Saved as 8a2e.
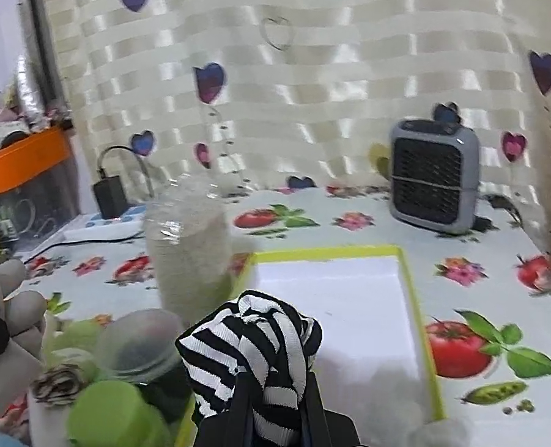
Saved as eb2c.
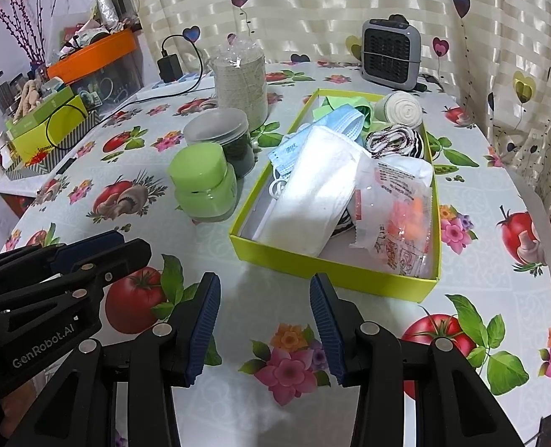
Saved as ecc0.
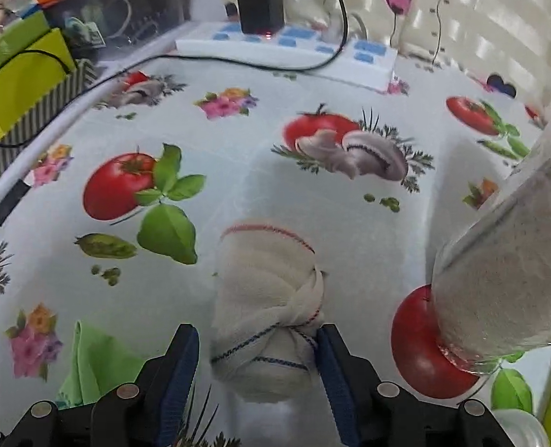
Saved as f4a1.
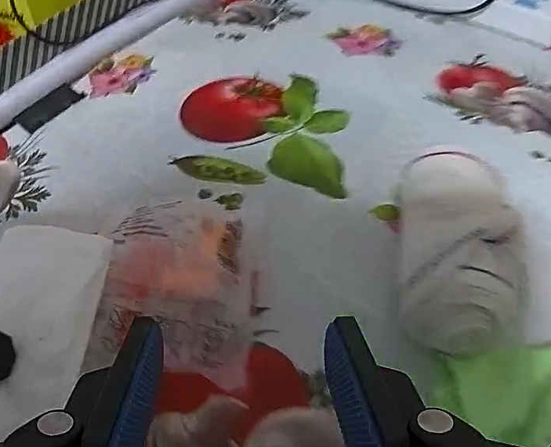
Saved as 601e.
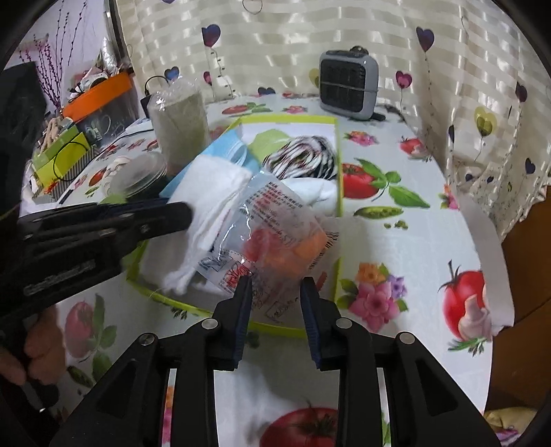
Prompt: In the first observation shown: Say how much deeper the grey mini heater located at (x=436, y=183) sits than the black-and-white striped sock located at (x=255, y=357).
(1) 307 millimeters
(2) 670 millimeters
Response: 1

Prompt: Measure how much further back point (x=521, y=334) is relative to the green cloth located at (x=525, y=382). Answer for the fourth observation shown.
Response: 26 millimeters.

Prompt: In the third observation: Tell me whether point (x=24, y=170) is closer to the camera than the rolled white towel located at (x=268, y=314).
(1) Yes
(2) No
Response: 2

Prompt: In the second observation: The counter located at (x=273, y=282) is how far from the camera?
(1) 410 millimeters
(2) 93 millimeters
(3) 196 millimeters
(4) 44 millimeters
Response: 3

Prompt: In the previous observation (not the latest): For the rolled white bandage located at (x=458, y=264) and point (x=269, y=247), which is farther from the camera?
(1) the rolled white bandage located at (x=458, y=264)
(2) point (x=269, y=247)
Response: 2

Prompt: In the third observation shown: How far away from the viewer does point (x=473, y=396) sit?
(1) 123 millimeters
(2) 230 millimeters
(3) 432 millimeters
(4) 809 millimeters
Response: 1

